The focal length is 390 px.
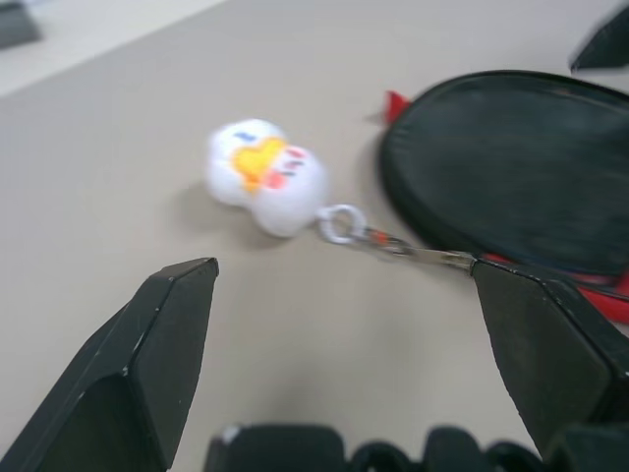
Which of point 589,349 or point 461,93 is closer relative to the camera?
point 589,349

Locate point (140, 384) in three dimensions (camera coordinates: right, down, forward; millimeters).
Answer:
(-27, 23, 60)

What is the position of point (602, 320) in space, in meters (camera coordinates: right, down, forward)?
(0.050, 0.014, 0.067)

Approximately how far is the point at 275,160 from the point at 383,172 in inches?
2.61

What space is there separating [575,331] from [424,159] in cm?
16.7

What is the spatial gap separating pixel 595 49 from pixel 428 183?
3.69 inches

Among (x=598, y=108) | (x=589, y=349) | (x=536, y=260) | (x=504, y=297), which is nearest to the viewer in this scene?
(x=589, y=349)

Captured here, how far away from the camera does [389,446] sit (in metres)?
0.061

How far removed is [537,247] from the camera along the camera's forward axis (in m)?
0.179

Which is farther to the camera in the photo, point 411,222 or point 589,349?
point 411,222

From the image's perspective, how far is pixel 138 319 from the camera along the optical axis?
6.6 cm

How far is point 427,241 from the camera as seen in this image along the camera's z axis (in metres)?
0.200

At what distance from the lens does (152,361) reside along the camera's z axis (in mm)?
64

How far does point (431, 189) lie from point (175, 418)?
170 mm

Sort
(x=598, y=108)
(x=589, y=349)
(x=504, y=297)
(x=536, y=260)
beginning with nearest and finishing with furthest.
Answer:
(x=589, y=349)
(x=504, y=297)
(x=536, y=260)
(x=598, y=108)

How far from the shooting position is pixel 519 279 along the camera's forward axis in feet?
0.270

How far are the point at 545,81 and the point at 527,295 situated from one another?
0.247 metres

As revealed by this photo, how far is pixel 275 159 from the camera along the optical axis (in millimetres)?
196

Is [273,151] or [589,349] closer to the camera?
[589,349]

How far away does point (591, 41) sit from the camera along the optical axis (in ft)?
0.578

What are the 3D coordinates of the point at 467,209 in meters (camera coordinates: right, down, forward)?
(0.076, -0.014, 0.195)

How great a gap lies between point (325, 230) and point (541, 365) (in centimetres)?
14.2

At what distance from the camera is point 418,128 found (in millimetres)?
238
